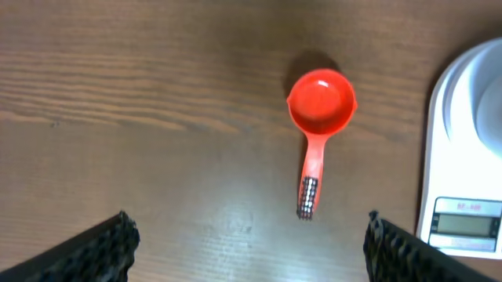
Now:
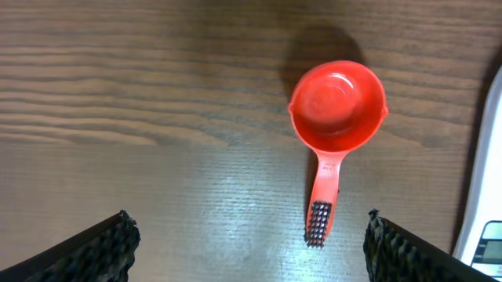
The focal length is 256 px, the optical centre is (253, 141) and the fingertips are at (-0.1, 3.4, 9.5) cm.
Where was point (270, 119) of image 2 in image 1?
[273, 114]
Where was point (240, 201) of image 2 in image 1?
[246, 178]
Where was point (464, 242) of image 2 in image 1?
[423, 217]
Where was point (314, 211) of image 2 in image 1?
[305, 185]
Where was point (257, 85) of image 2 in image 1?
[265, 90]
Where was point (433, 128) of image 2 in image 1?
[394, 127]
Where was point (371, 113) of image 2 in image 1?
[346, 108]
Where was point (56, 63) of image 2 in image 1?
[119, 67]
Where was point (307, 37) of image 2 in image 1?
[302, 58]
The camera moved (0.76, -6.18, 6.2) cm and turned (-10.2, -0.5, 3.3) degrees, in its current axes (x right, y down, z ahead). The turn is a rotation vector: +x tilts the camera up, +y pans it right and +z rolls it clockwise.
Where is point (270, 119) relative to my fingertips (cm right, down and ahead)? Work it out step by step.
Match in image 1: (273, 114)
Lens distortion: small
Without the rotation = (273, 114) rotated by (10.2, 0.5, -3.3) degrees = (273, 65)
Disparity in y = 65 - 119 = -54 px
Pixels from centre = 65 - 141 = -76 px
Depth = (focal length * move down - pixels from centre * move ahead) / disparity = (256 * (-6.18) - (-76) * 6.2) / (-54) = (-1582.08 - (-471.2)) / (-54) = -1110.88 / (-54) = 20.6 cm
Right of the camera = (x - centre x) * depth / focal length = (270 - 253) * 20.6 / 256 = 1.4 cm
Down from the camera = (y - centre y) * depth / focal length = (119 - 141) * 20.6 / 256 = -1.8 cm
From the fingertips = (right, down, depth) - fingertips = (1.4, -1.8, 20.6) - (-0.1, 3.4, 9.5) = (1.5, -5.2, 11.1) cm
Would closing now pinch that exact spot? no
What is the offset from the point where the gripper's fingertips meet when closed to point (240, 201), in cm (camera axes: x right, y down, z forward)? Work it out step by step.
Match in image 1: (246, 178)
Lens distortion: small
Without the rotation = (246, 178) rotated by (10.2, 0.5, -3.3) degrees = (249, 132)
Disparity in y = 132 - 201 = -69 px
Pixels from centre = 132 - 141 = -9 px
Depth = (focal length * move down - pixels from centre * move ahead) / disparity = (256 * (-6.18) - (-9) * 6.2) / (-69) = (-1582.08 - (-55.8)) / (-69) = -1526.28 / (-69) = 22.1 cm
Right of the camera = (x - centre x) * depth / focal length = (240 - 253) * 22.1 / 256 = -1.1 cm
Down from the camera = (y - centre y) * depth / focal length = (201 - 141) * 22.1 / 256 = 5.2 cm
From the fingertips = (right, down, depth) - fingertips = (-1.1, 5.2, 22.1) - (-0.1, 3.4, 9.5) = (-1.0, 1.8, 12.6) cm
Would closing now pinch that exact spot? no
